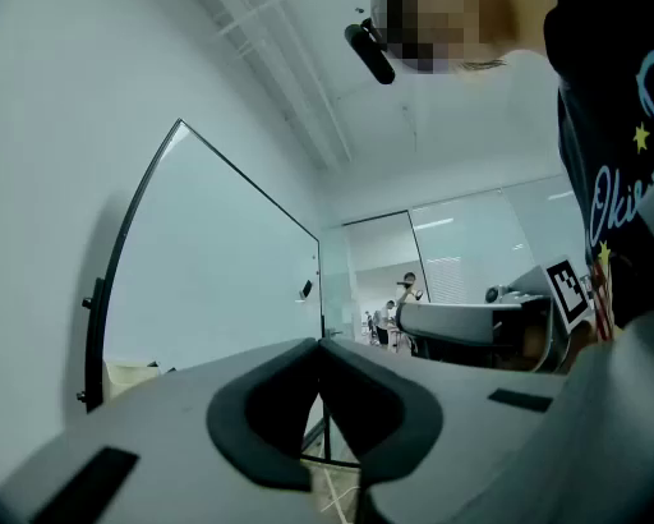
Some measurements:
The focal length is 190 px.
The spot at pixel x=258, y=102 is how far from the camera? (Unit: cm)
Estimated at 153.6cm.
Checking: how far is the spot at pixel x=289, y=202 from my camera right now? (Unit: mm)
Maybe 1918mm.
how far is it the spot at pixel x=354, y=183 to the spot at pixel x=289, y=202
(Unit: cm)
roughly 129.8cm
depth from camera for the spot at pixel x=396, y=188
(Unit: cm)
Roughly 251.3cm from the viewpoint.
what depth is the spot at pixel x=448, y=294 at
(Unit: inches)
I'd say 76.0in.
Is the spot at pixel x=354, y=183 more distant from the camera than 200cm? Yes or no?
yes
